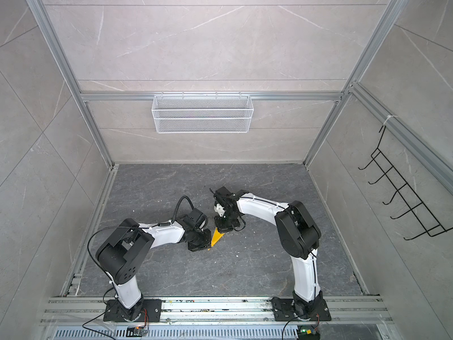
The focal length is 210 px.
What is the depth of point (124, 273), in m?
0.467
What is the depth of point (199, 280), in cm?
81.9
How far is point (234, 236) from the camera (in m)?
0.942
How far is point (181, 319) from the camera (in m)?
0.742
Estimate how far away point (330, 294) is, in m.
0.787
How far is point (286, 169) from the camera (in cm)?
121.2
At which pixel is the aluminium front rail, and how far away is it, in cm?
(88, 310), 76.1 cm
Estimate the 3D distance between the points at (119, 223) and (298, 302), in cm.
79.1
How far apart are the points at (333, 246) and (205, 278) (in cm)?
58.4
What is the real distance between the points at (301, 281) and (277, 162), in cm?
78.9
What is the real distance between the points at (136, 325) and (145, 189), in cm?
60.5
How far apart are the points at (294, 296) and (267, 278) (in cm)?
14.8
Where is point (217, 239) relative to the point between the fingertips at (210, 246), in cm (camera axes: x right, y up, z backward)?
3.2, 2.4, -2.1
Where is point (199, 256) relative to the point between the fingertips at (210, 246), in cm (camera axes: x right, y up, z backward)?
-4.7, -3.6, 2.4
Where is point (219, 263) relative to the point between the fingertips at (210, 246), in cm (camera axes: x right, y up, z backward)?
3.5, -5.8, 4.4
